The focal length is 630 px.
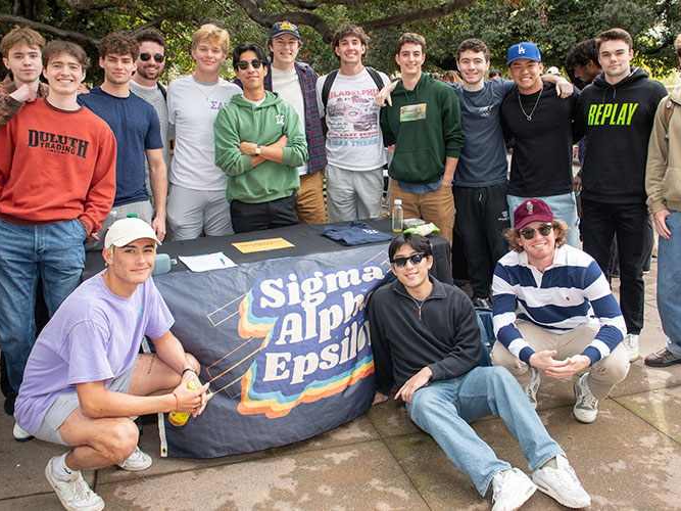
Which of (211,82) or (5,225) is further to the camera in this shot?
(211,82)

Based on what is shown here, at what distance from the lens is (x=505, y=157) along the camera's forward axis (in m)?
4.90

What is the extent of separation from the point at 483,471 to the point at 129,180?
9.03 feet

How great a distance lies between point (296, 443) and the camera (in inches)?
136

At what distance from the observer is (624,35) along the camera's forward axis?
13.0ft

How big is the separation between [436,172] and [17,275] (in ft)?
9.46

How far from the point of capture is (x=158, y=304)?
3.07m

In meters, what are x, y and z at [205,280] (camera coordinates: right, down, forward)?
(-0.71, 0.13, 3.36)

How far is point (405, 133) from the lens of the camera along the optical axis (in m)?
4.77

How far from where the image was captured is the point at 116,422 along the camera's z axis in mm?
2778

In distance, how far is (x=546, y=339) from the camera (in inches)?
144

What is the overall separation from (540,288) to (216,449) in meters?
1.99

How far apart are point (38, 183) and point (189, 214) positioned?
124cm

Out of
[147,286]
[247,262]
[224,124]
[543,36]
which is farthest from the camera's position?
[543,36]

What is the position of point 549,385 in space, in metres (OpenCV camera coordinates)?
(1.36, 0.85, 4.02)

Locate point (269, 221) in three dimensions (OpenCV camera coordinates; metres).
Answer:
(-0.51, -0.24, 4.48)

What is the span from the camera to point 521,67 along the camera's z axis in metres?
4.37

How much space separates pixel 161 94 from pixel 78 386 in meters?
2.60

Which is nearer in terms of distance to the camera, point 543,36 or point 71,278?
point 71,278

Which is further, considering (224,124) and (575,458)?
(224,124)

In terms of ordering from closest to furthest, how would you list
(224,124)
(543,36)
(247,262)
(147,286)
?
(147,286)
(247,262)
(224,124)
(543,36)

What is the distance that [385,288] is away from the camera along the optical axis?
11.8ft

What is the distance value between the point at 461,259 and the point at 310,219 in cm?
145
